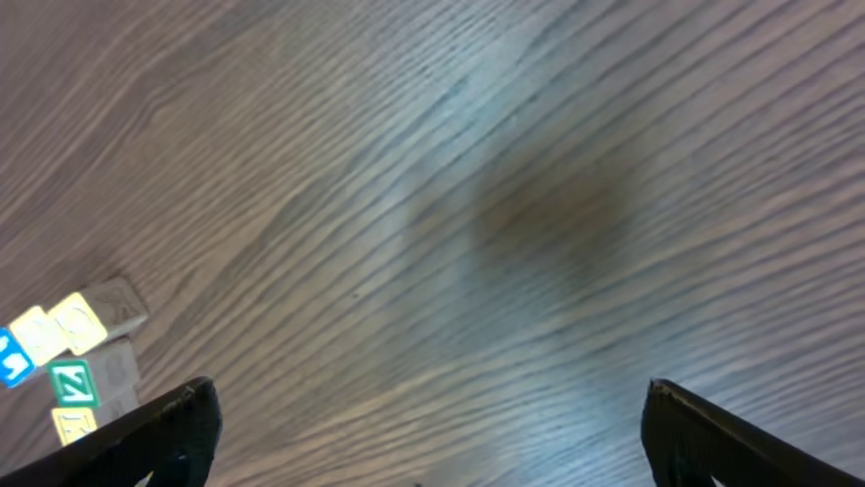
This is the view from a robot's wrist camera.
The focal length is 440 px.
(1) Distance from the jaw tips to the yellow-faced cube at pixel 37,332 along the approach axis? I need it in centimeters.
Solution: 13.5 cm
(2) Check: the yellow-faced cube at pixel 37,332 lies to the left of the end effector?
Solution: Yep
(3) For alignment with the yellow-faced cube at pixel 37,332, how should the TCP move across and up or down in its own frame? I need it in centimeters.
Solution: 22.9 cm left, then 8.2 cm down
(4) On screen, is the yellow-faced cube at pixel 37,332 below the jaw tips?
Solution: Nope
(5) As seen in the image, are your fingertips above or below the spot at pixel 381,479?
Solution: Above
